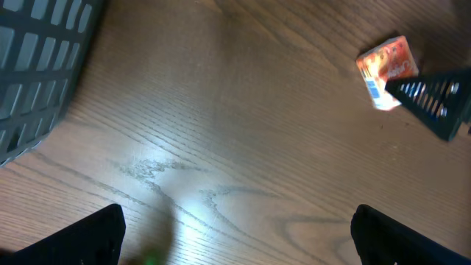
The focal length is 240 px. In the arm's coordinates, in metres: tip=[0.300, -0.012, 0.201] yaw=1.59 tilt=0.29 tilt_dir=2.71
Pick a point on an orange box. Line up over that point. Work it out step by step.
Orange box: at (386, 63)
Going straight down, the gripper lands at: (214, 127)
Error right in the image ~ 0.200 m
Error up in the image ~ 0.080 m
Image right, in the arm's axes = (cos(yaw), sin(yaw)) = (cos(1.59), sin(1.59)) = (-0.019, 1.000)
Image up, in the arm's axes = (-sin(yaw), cos(yaw)) = (-1.000, -0.019)
Move = error right * image right + error up * image up = 0.200 * (-0.019, 1.000) + 0.080 * (-1.000, -0.019) = (-0.084, 0.198) m
Goal = tip + move = (0.300, -0.012) + (-0.084, 0.198) = (0.216, 0.186) m
Length of the move = sqrt((-0.084)**2 + 0.198**2) = 0.215 m
Already lined up (within 0.02 m)? 0.215 >= 0.02, so no
